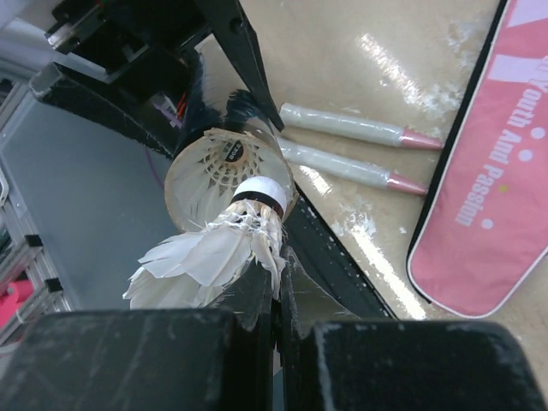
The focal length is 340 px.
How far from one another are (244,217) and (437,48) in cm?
38.3

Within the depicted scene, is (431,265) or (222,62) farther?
(431,265)

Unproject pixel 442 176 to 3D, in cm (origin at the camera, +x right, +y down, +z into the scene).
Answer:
(17.6, -3.7, 36.5)

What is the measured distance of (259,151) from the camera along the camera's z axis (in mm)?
171

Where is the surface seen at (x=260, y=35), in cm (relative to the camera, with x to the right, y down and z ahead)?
(-3.0, -25.8, 49.3)

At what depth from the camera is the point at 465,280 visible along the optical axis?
347 millimetres

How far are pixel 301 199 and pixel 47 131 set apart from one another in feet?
1.908

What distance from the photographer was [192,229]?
0.582 feet

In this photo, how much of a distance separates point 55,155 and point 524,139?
0.785m

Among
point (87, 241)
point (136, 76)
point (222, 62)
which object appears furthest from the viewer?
point (87, 241)

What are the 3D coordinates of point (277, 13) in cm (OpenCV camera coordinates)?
(-0.4, -28.5, 48.2)

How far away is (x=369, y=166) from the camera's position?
409 millimetres

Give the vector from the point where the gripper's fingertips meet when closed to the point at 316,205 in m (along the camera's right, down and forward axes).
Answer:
(0.049, -0.024, 0.307)

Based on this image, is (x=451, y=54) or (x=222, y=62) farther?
(x=451, y=54)

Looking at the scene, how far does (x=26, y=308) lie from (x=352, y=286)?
65.8 centimetres

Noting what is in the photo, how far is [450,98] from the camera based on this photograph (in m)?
0.389

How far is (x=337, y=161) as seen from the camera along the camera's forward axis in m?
0.425

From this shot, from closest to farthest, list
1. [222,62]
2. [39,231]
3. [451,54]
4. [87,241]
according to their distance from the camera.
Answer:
[222,62], [451,54], [87,241], [39,231]

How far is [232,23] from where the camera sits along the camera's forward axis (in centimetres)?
18.9

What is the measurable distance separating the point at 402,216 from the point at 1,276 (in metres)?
0.801

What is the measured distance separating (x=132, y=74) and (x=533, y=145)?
36.6 centimetres

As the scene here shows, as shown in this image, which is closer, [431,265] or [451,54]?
[431,265]

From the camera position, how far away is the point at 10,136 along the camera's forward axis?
744 millimetres

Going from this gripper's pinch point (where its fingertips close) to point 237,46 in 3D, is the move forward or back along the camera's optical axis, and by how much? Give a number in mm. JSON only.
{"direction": "forward", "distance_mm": 50}

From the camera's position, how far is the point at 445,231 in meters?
0.356

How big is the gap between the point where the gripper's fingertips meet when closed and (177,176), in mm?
62

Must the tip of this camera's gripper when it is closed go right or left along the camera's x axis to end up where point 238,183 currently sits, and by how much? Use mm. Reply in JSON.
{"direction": "left", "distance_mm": 22}
